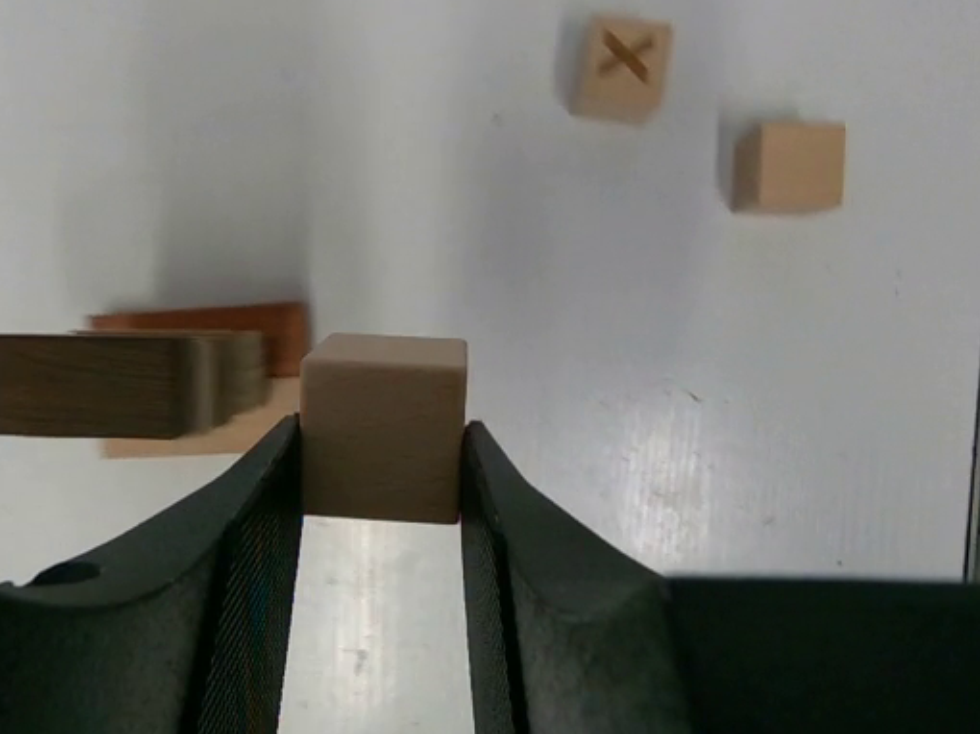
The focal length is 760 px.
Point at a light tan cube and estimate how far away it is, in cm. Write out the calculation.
Position in the image: (788, 164)
Edge pixels: (788, 122), (788, 212)
Size in pixels = 212 − 122 = 90 px
Real size ≈ 3.2 cm
Distance from the camera = focal length × real size ÷ size in pixels = 760 × 3.2 ÷ 90 = 27.0 cm
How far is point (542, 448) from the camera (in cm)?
31.0
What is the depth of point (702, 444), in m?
0.30
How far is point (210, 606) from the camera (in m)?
0.08
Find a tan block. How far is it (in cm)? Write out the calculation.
Position in the image: (383, 396)
Edge pixels: (301, 423), (462, 431)
Size in pixels = √((462 − 301)² + (431 − 423)²) = 161 px
Real size ≈ 3.0 cm
Distance from the camera = focal length × real size ÷ size in pixels = 760 × 3.0 ÷ 161 = 14.2 cm
